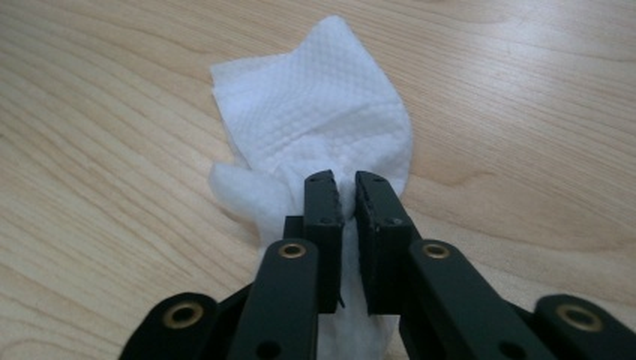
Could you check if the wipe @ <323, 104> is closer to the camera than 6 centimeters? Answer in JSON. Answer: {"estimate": false}
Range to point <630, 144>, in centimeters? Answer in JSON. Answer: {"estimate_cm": 12.9}
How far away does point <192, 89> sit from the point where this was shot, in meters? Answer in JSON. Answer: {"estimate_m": 0.146}
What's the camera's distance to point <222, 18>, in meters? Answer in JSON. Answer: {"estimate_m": 0.170}
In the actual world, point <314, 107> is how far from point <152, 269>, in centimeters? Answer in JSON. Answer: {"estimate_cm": 7.8}
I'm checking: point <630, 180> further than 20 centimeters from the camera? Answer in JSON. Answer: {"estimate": false}
